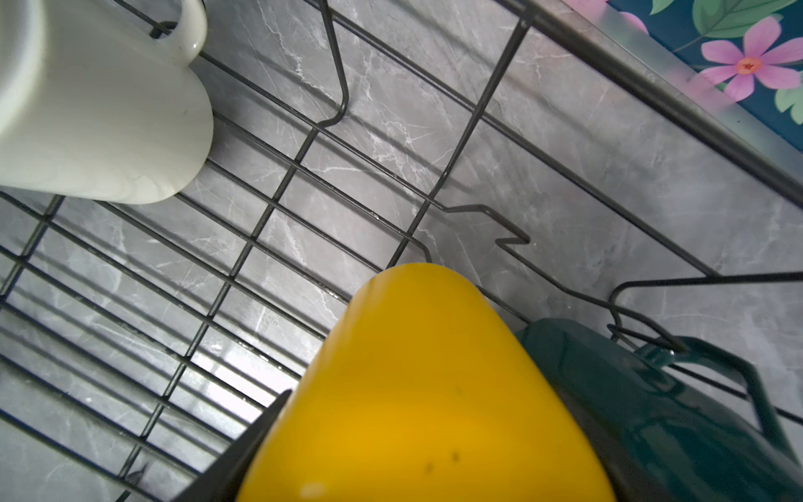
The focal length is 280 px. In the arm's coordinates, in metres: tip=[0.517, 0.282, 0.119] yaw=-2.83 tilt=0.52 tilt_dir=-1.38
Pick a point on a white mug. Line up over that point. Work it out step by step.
White mug: at (107, 108)
Where the gripper would land: (406, 332)
Error right in the image: about -0.120 m
Error up in the image: about 0.100 m
Image right, in the arm's axes = (cos(yaw), sin(yaw)) = (cos(-2.83), sin(-2.83)) = (-0.952, -0.307)
Image up, in the arm's axes = (-sin(yaw), cos(yaw)) = (0.307, -0.952)
Move = error right * image right + error up * image up = -0.120 * (-0.952, -0.307) + 0.100 * (0.307, -0.952) = (0.145, -0.058) m
Goal = tip + move = (0.517, 0.282) + (0.145, -0.058) = (0.662, 0.224) m
Length of the move = sqrt(0.145^2 + (-0.058)^2) = 0.156 m
Lined up before moving (within 0.02 m)? 0.156 >= 0.02, so no
